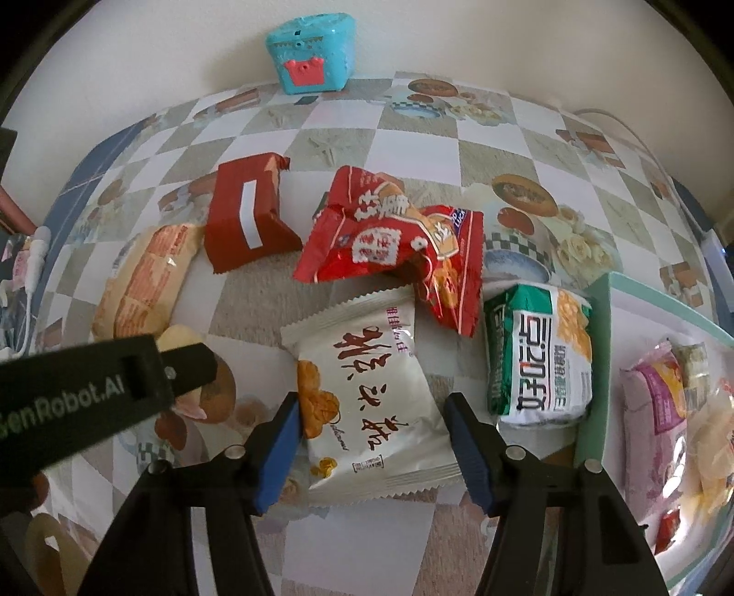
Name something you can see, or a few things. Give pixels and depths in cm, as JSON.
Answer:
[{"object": "green packet", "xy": [536, 353], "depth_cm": 10.4}, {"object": "teal tray", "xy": [596, 366], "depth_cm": 10.4}, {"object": "white packet", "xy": [367, 394], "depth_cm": 10.7}, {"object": "red bag", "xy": [390, 239], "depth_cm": 10.4}]

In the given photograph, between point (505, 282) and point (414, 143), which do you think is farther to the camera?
point (414, 143)

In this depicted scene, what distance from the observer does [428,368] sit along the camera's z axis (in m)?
0.131

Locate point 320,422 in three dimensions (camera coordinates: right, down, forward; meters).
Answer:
(-0.020, 0.039, 0.105)

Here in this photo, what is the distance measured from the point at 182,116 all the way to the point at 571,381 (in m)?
0.484

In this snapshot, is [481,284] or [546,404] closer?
[546,404]

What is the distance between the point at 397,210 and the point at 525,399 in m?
0.093

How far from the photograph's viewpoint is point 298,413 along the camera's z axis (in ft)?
0.349

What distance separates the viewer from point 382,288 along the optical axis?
14.3cm

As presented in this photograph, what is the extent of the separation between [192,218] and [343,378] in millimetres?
169

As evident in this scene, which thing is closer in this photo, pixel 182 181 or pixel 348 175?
pixel 348 175

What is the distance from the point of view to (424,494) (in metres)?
0.111

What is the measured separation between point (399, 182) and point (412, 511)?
18.9cm

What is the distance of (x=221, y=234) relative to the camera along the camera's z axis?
0.135 m

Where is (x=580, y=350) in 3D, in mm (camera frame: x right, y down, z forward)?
(97, 13, 105)

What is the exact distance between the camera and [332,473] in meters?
0.100

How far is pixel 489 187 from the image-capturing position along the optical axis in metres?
0.168

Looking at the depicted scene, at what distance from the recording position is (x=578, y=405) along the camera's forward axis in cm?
9.8
